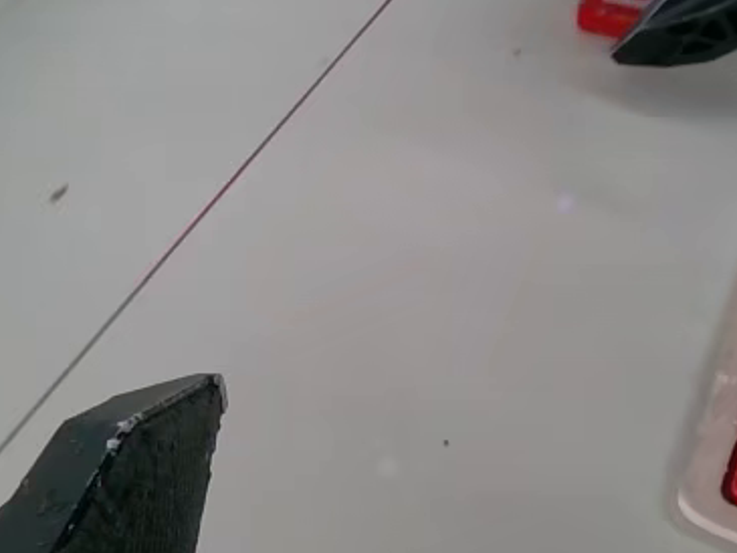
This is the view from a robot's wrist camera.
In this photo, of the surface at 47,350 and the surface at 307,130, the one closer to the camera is the surface at 47,350.
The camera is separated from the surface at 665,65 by 24.7 centimeters.
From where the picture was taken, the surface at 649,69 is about 25.3 centimeters away.
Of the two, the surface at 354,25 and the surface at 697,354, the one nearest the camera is the surface at 697,354.
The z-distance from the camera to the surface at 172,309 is 23.3 centimeters.
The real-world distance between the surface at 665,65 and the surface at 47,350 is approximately 20.3 centimeters.
